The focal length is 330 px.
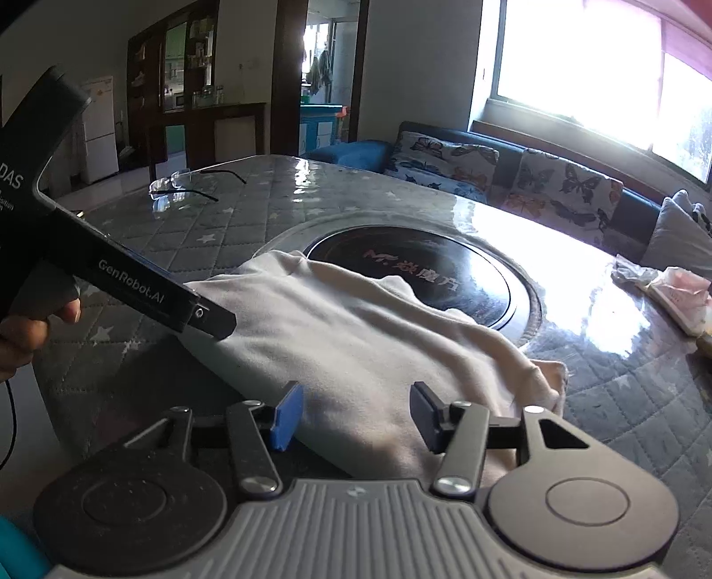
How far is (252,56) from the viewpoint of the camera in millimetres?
2171

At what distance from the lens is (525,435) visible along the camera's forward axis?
0.072 metres

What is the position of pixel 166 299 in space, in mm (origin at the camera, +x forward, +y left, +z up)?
(141, 93, 4)

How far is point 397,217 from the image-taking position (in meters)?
0.484

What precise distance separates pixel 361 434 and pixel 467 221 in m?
0.440

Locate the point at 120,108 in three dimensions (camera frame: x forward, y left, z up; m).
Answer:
(3.124, 3.374, 2.839)

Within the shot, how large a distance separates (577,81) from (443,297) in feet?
9.056

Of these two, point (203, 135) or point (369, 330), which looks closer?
point (369, 330)

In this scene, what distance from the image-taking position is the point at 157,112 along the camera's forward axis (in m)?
3.323

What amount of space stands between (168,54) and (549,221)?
16.004 ft

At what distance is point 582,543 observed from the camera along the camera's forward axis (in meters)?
0.034

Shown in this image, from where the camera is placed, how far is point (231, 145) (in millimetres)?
2751

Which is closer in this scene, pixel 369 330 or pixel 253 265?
pixel 369 330

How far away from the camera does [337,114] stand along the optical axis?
342.6cm

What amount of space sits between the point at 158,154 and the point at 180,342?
4496 mm

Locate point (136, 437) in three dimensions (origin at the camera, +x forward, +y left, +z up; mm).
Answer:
(64, 55, -32)

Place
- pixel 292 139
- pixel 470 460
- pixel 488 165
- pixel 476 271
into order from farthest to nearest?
1. pixel 292 139
2. pixel 488 165
3. pixel 476 271
4. pixel 470 460

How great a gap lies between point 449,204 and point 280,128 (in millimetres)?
2565

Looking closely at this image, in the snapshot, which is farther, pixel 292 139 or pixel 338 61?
pixel 338 61

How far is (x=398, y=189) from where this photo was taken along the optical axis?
610 millimetres

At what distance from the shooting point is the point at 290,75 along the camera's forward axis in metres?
2.272

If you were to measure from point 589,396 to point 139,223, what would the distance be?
1.973 feet

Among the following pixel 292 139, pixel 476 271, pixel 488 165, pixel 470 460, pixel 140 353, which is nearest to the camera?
pixel 470 460
